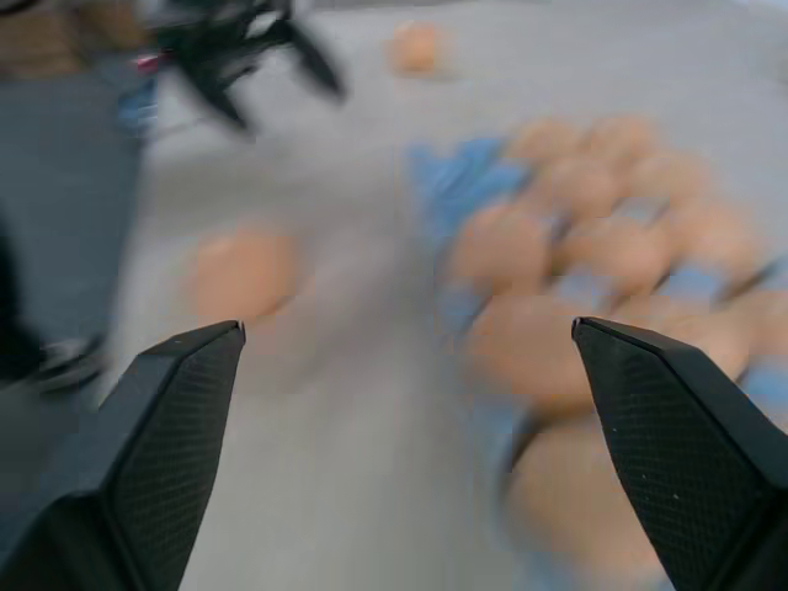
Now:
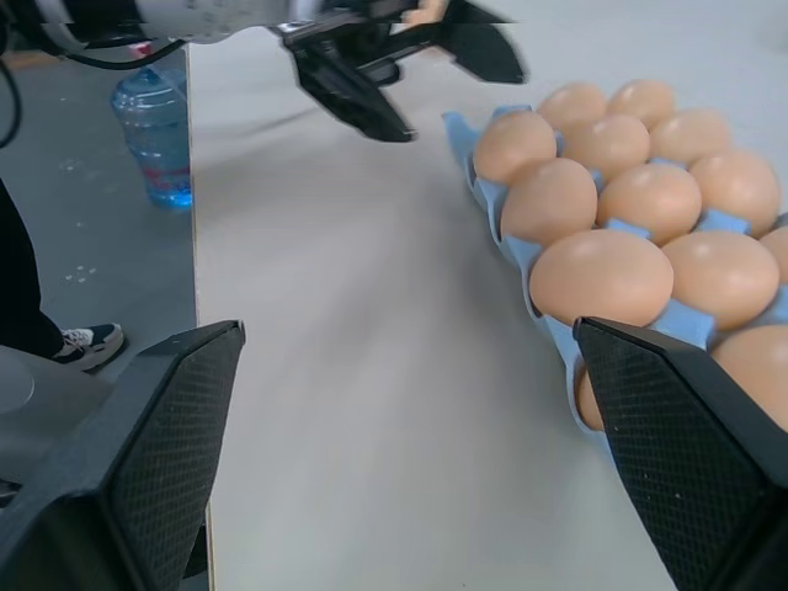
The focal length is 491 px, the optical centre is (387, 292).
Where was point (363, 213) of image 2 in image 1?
[314, 249]
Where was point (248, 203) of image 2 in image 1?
[194, 233]
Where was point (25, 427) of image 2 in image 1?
out of view
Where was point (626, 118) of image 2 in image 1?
[594, 160]
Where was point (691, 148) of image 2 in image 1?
[664, 194]
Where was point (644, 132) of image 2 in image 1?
[613, 176]
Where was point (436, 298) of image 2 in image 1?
[377, 349]
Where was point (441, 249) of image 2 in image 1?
[391, 293]
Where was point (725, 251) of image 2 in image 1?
[688, 316]
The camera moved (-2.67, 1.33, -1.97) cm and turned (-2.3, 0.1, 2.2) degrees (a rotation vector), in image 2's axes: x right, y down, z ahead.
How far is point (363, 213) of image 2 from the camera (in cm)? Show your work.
Match in image 1: (314, 249)
Lens distortion: small
With the camera's turn undone = (314, 249) rotated by (2.3, -0.1, -2.2) degrees = (311, 232)
Parallax in x = 311 - 363 = -52 px
Pixels from centre = 311 - 387 = -76 px
Depth = (focal length · move right - pixels from centre · move ahead) / parallax = (491 · (-2.67) - (-76) · (-1.97)) / (-52) = (-1310.97 - 149.72) / (-52) = -1460.69 / (-52) = 28.1 cm
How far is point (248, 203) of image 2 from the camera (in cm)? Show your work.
Match in image 1: (194, 233)
Lens distortion: small
With the camera's turn undone = (194, 233) rotated by (2.3, -0.1, -2.2) degrees = (189, 220)
Parallax in x = 189 - 248 = -59 px
Pixels from centre = 189 - 387 = -198 px
Depth = (focal length · move right - pixels from centre · move ahead) / parallax = (491 · (-2.67) - (-198) · (-1.97)) / (-59) = (-1310.97 - 390.06) / (-59) = -1701.03 / (-59) = 28.8 cm
